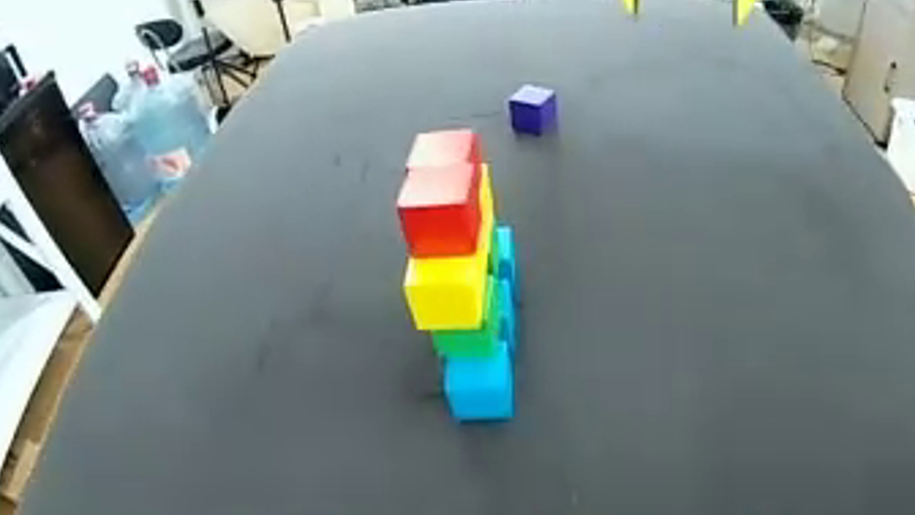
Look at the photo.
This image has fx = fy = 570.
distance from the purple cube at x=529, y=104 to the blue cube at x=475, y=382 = 279 mm
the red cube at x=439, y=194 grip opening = 35 mm
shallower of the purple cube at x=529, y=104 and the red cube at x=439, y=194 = the red cube
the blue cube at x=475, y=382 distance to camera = 283 mm
